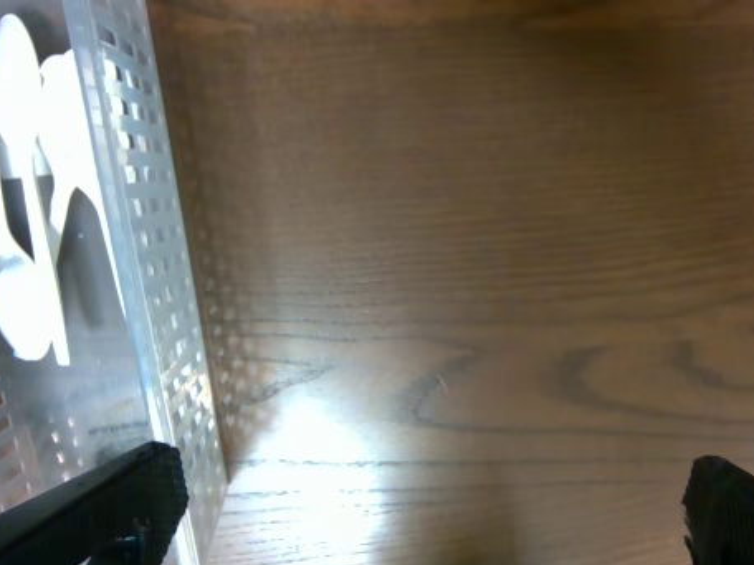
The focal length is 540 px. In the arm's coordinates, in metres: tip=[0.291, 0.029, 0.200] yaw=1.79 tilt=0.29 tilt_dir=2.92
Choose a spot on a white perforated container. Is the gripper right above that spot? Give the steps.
White perforated container: at (17, 422)
Spot straight below the gripper: (384, 294)
Error right in the picture ≈ -0.201 m
Error up in the picture ≈ -0.068 m
Picture right, in the arm's axes = (cos(yaw), sin(yaw)) = (cos(1.79), sin(1.79)) = (-0.217, 0.976)
Picture up, in the arm's axes = (-sin(yaw), cos(yaw)) = (-0.976, -0.217)
Move = error right × picture right + error up × picture up = -0.201 × (-0.217, 0.976) + (-0.068) × (-0.976, -0.217) = (0.110, -0.181) m
Goal = tip + move = (0.291, 0.029) + (0.110, -0.181) = (0.401, -0.152) m
Length of the move = √(0.110² + (-0.181)²) = 0.212 m
Lined up (within 0.02 m)? 0.212 ≥ 0.02, so no
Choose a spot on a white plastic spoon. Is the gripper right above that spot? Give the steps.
White plastic spoon: at (10, 280)
Spot straight below the gripper: (384, 294)
Error right in the picture ≈ -0.187 m
Error up in the picture ≈ 0.012 m
Picture right, in the arm's axes = (cos(yaw), sin(yaw)) = (cos(1.79), sin(1.79)) = (-0.217, 0.976)
Picture up, in the arm's axes = (-sin(yaw), cos(yaw)) = (-0.976, -0.217)
Move = error right × picture right + error up × picture up = -0.187 × (-0.217, 0.976) + 0.012 × (-0.976, -0.217) = (0.029, -0.185) m
Goal = tip + move = (0.291, 0.029) + (0.029, -0.185) = (0.320, -0.156) m
Length of the move = √(0.029² + (-0.185)²) = 0.187 m
Lined up (within 0.02 m)? 0.187 ≥ 0.02, so no
